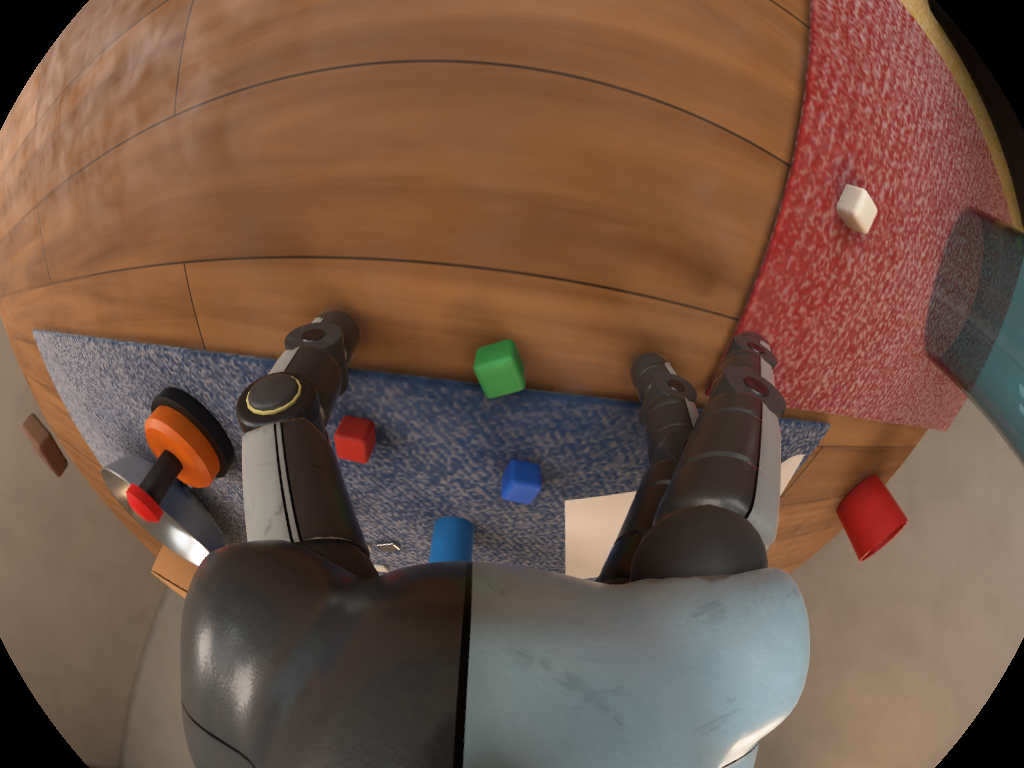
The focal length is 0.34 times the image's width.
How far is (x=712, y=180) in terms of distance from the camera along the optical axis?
11.7cm

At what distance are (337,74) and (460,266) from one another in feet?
0.353

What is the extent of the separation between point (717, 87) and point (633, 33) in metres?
0.043

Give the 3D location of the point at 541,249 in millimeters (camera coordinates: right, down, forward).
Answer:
(13, -58, 140)

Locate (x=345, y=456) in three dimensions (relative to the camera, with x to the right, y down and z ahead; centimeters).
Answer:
(-9.5, 4.1, 17.8)

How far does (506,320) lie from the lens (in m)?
0.160

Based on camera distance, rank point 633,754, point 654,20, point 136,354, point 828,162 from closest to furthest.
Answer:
point 633,754 → point 654,20 → point 828,162 → point 136,354

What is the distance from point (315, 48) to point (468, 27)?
67 mm

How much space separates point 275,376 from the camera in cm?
9.3

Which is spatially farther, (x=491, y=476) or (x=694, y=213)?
(x=491, y=476)

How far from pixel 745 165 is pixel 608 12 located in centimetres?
9.1

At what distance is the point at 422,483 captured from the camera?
22.1cm

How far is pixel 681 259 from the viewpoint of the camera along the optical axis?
0.461 ft

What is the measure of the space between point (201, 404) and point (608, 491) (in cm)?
30.8

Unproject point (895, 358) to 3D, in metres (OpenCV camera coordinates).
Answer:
(0.330, -0.022, 0.162)

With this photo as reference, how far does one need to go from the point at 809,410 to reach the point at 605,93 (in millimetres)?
250

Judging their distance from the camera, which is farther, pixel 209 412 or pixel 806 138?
pixel 209 412

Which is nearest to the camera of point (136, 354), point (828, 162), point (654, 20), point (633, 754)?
point (633, 754)

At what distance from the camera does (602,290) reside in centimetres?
15.1

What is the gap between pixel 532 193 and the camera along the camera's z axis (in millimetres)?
126

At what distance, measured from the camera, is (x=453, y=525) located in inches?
9.41

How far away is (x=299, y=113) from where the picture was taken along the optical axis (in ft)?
0.317

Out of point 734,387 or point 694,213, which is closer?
point 734,387
